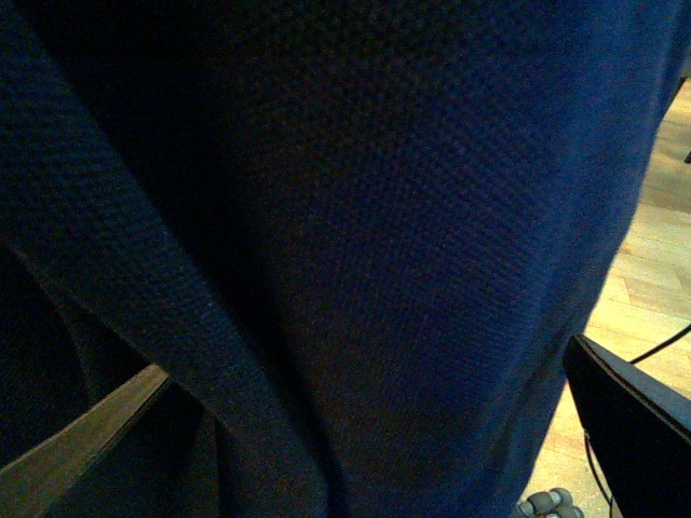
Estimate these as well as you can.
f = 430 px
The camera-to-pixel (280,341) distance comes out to 7.2 centimetres.
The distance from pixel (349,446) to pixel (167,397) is 3.4 centimetres.
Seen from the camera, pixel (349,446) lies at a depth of 8.1 centimetres.
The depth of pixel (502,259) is 6.5 centimetres.
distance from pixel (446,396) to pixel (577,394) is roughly 4.1 centimetres
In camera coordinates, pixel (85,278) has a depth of 5.6 centimetres.
